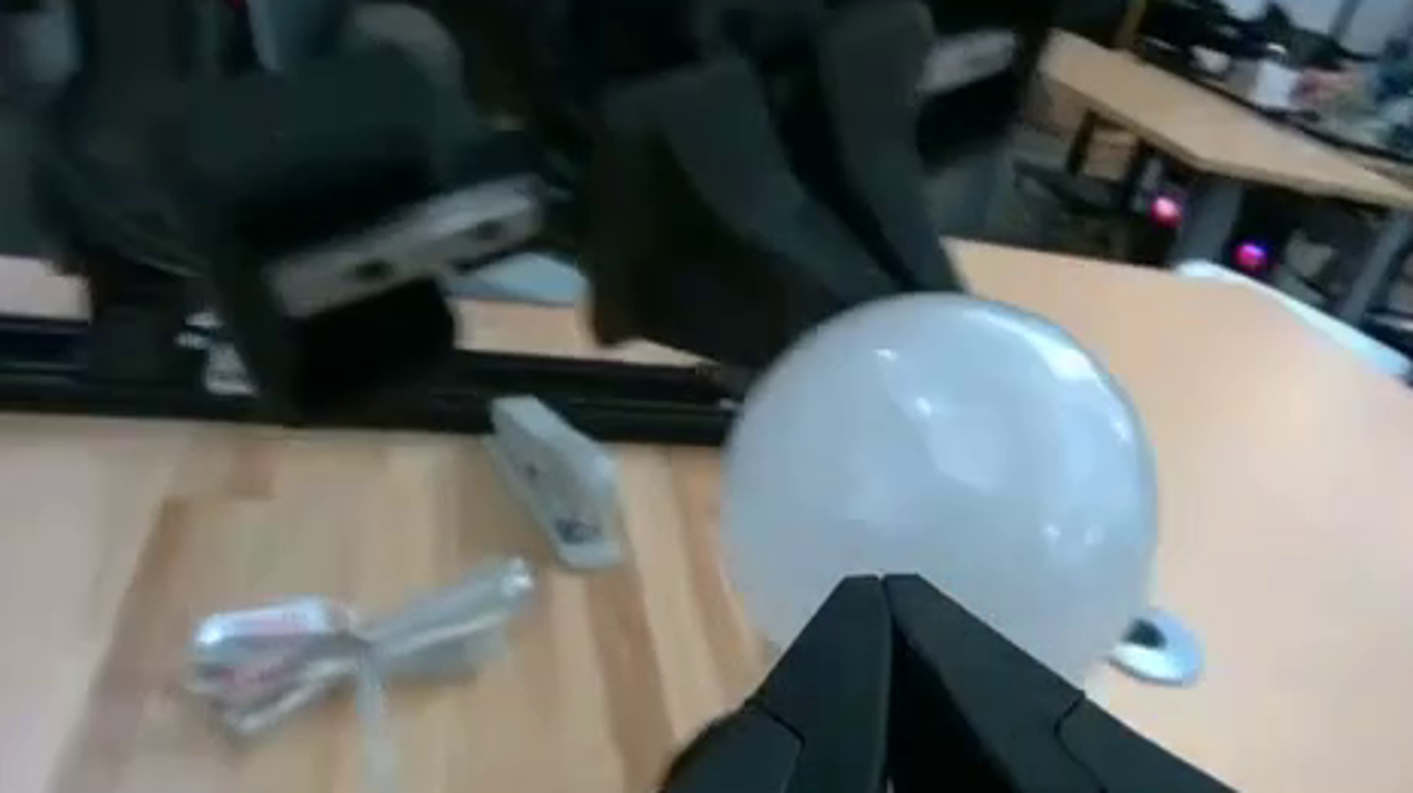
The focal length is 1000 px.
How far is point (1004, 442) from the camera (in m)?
0.116
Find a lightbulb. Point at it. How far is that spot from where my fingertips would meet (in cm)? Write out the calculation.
Where the fingertips would meet: pixel (907, 620), depth ≈ 10.9 cm
Lightbulb: pixel (934, 457), depth ≈ 11.6 cm
Ahead = object depth - fingertip depth = 11.6 - 10.9 = 0.7 cm
Right of the fingertips ≈ 0.4 cm
Down from the fingertips ≈ -1.8 cm
Total distance = sqrt(ahead^2 + right^2 + down^2) = sqrt(0.7^2 + 0.4^2 + (-1.8)^2) = 2.0 cm
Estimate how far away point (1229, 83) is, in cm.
310.5
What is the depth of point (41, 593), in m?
0.419
